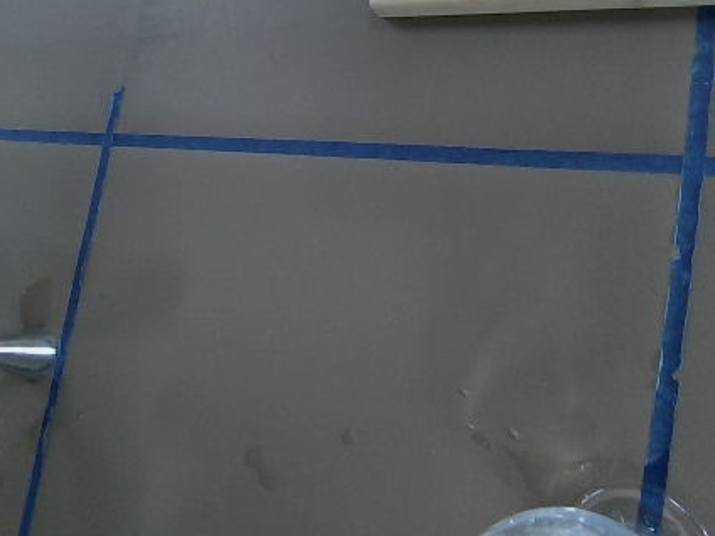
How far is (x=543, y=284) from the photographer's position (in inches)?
16.34

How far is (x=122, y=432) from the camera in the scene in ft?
1.73

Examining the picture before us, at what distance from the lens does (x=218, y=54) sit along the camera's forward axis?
0.54 m

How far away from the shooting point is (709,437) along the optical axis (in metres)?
0.37

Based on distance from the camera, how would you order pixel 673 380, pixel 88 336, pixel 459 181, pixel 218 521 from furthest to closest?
pixel 88 336, pixel 218 521, pixel 459 181, pixel 673 380

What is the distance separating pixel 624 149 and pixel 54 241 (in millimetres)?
412

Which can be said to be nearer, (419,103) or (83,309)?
(419,103)

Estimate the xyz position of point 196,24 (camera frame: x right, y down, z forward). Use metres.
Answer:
(-0.117, -0.177, 0.552)

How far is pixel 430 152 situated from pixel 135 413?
263mm

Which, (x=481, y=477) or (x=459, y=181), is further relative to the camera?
(x=459, y=181)

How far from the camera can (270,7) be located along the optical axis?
1.716 feet

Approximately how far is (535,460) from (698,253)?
0.13 meters

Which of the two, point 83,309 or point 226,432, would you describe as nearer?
point 226,432

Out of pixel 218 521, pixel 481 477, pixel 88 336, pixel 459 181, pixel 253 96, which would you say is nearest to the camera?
pixel 481 477

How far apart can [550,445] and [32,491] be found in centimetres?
37.0

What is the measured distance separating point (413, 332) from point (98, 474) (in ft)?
0.81

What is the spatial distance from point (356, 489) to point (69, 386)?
0.776ft

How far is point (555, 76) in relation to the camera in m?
0.43

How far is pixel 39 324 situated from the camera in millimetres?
579

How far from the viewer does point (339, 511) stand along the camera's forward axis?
448mm

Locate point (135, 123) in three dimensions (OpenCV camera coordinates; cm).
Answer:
(-16.4, -10.7, 56.5)

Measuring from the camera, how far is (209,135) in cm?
53.2

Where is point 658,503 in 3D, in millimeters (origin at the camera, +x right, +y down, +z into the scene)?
(140, 109, 377)
